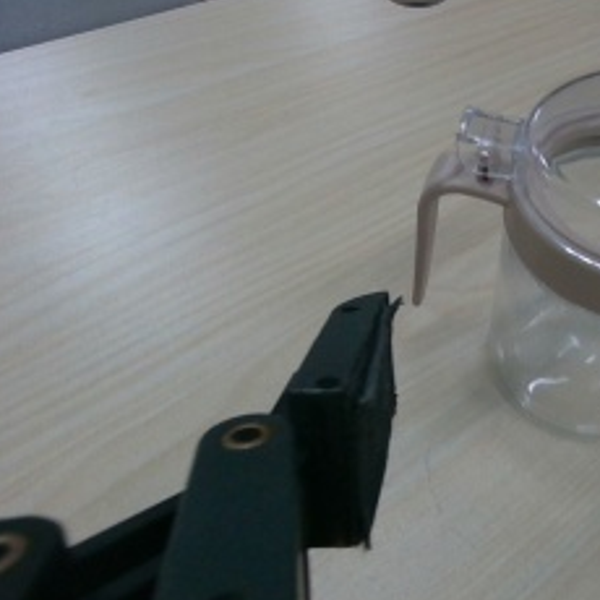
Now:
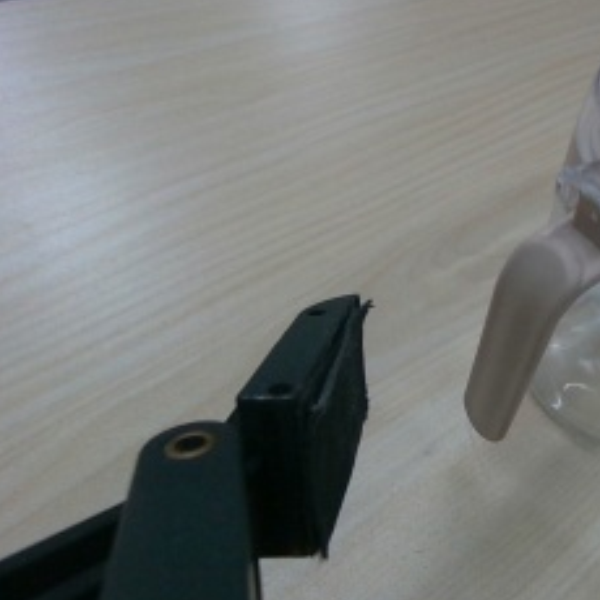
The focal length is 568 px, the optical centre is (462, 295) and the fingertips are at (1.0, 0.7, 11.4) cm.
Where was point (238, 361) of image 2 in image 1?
[264, 369]
